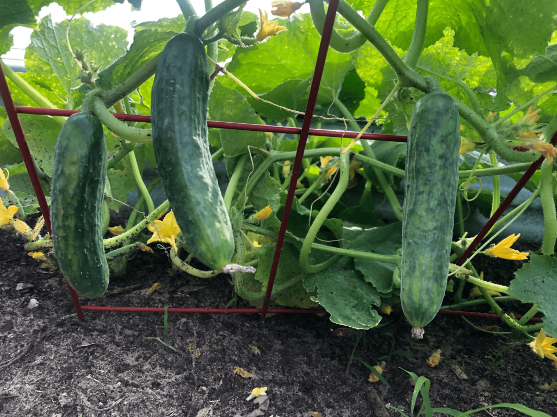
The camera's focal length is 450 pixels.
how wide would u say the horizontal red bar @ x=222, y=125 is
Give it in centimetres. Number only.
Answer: 0.5
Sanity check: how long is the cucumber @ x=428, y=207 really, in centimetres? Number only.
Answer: 19.1
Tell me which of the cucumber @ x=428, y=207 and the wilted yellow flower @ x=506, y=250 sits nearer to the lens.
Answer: cucumber
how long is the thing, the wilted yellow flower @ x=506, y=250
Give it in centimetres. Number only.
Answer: 4.6
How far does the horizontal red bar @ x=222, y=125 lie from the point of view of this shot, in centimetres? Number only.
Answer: 44.0
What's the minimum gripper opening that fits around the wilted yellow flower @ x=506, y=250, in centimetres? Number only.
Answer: 2.2
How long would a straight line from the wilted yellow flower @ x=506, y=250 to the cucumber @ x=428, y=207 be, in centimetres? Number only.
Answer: 18.4
